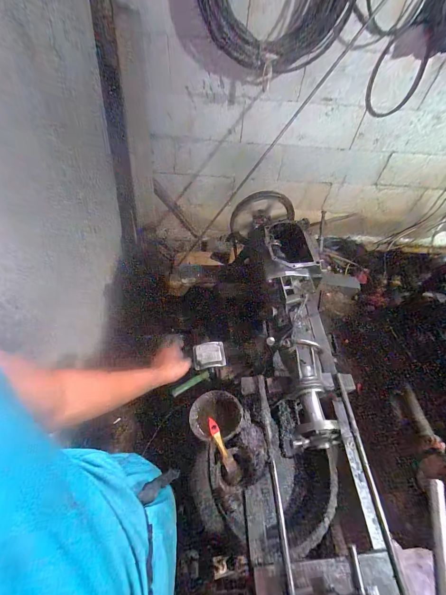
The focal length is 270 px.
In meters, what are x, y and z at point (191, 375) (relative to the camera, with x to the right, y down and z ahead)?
(-0.087, 0.219, 0.763)

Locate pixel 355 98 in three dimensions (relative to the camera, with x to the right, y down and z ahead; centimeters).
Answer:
(61.2, -91.7, 125.4)

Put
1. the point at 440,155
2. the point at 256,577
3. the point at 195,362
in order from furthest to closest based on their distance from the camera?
the point at 440,155
the point at 195,362
the point at 256,577

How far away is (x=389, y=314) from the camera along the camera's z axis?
1685mm

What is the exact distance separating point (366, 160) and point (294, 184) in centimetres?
38.7

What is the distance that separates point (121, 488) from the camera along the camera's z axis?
12.49 inches

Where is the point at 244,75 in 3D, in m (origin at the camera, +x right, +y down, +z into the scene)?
(0.088, -0.910, 1.111)

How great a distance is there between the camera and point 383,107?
4.239 feet

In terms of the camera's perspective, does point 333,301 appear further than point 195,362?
Yes

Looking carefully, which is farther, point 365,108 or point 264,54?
point 365,108

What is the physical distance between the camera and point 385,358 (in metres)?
1.589

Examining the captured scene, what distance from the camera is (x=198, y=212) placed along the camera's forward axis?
1720 millimetres

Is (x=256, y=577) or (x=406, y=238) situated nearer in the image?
(x=256, y=577)

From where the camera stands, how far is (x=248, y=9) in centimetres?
95.5

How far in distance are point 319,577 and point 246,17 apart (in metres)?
1.651

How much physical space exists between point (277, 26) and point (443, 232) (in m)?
1.582

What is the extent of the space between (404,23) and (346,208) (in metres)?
0.831

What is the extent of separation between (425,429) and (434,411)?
102 mm

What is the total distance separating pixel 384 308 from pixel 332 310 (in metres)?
0.310

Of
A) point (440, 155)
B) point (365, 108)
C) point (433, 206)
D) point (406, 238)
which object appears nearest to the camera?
point (365, 108)

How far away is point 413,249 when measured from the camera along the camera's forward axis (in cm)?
192.3

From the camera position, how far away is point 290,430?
0.602 metres

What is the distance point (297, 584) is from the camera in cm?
53.3
